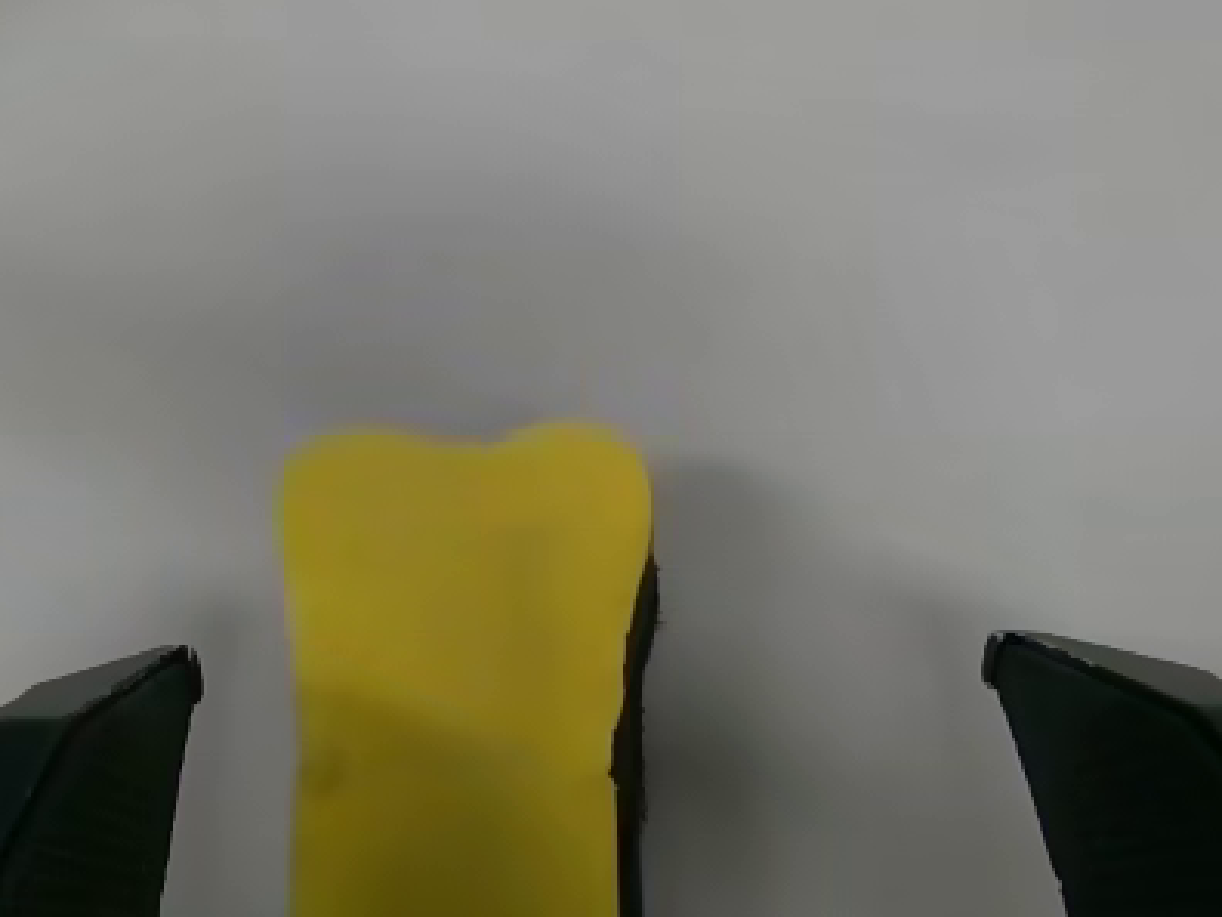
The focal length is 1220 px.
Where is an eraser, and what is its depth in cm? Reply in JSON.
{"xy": [467, 816], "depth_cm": 9.9}
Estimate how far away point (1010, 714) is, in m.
0.099
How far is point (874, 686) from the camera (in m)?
0.119
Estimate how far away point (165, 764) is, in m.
0.091
